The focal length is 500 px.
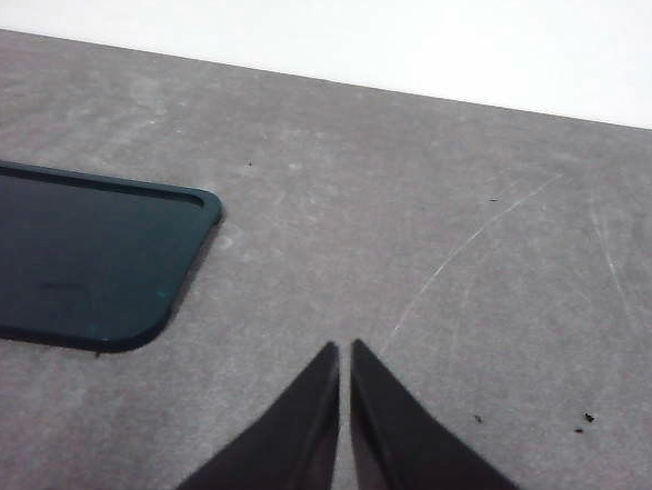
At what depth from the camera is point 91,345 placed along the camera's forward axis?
258 millimetres

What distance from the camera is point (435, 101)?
66.5 centimetres

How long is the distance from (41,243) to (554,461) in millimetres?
316

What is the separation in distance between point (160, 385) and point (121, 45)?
576 millimetres

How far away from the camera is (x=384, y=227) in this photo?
1.279ft

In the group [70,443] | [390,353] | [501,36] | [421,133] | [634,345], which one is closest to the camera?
[70,443]

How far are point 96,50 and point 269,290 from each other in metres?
0.508

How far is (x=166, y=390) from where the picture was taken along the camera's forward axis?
0.246m

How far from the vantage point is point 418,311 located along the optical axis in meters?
0.313

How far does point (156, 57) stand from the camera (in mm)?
662

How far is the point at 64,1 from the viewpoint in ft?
2.136

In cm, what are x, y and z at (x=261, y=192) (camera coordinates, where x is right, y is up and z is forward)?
(-5.3, 4.3, 41.1)

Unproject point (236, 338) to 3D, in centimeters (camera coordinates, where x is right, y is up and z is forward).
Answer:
(-4.9, -5.1, 27.8)

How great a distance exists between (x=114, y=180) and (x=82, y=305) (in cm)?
13.7

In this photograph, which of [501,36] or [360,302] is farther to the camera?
[501,36]

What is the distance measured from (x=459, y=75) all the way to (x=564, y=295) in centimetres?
40.7

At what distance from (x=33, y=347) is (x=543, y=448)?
0.256 meters

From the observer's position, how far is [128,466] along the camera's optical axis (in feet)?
0.699

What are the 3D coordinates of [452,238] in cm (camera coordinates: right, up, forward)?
(9.9, 0.5, 39.0)

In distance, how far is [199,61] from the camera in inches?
26.46

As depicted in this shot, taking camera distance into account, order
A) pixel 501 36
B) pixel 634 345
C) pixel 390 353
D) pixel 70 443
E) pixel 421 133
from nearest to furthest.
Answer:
pixel 70 443
pixel 390 353
pixel 634 345
pixel 421 133
pixel 501 36

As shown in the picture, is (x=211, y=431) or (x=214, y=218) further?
(x=214, y=218)

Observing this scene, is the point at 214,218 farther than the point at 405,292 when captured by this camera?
Yes
